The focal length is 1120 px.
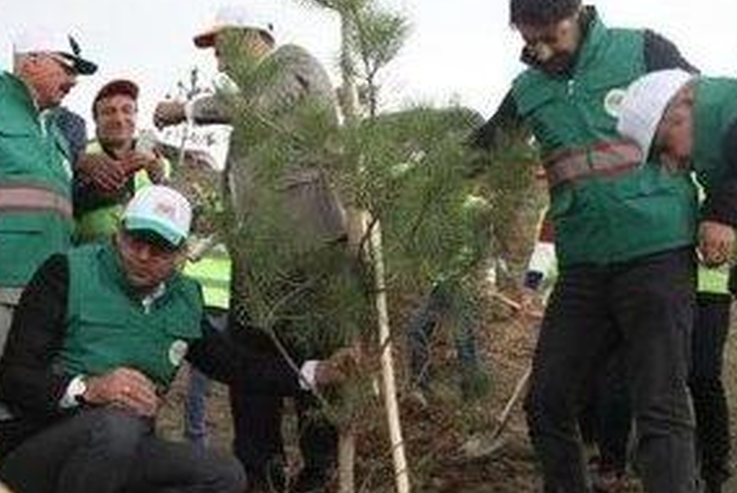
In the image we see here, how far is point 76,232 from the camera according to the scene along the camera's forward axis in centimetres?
475

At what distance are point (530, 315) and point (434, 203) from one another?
213 inches

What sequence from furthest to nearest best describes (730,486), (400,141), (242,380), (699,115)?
1. (730,486)
2. (242,380)
3. (400,141)
4. (699,115)

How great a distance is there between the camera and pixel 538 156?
3577mm

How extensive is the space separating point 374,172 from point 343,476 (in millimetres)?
915

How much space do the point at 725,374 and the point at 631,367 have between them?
4149 mm

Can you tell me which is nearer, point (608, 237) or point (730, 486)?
point (608, 237)

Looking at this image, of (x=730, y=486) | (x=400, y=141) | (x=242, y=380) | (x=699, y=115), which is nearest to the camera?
(x=699, y=115)

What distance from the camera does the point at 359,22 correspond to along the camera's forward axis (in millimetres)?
3402

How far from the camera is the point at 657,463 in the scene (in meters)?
3.38

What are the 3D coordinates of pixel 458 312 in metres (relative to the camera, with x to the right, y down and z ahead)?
(0.28, 0.21, 3.53)

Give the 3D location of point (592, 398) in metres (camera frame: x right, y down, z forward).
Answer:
(1.02, 0.69, 5.10)

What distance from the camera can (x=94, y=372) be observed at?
141 inches

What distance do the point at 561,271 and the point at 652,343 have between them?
43 centimetres

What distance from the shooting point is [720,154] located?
2630 millimetres

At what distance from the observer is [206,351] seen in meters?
3.88

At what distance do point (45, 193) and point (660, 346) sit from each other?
218cm

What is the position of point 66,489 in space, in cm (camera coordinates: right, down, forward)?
(-93, 75, 339)

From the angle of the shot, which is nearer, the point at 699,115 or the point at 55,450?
the point at 699,115

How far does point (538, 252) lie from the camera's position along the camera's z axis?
616 cm

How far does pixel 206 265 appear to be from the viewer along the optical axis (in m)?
5.21

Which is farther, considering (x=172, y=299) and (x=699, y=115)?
(x=172, y=299)

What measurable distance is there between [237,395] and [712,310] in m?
1.91
